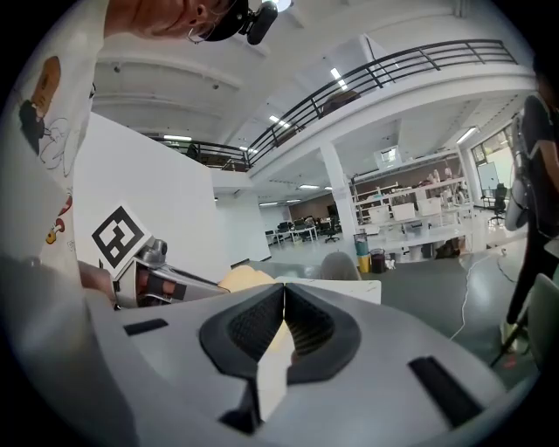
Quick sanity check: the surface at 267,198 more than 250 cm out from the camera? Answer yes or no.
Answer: yes
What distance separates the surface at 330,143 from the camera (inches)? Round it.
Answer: 84 in from the camera.
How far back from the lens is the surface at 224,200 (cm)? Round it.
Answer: Approximately 453 cm.
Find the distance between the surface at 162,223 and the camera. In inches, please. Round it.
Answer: Around 38 in.
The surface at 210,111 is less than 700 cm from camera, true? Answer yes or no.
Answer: yes
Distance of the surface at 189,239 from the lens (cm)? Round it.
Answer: 116 cm.
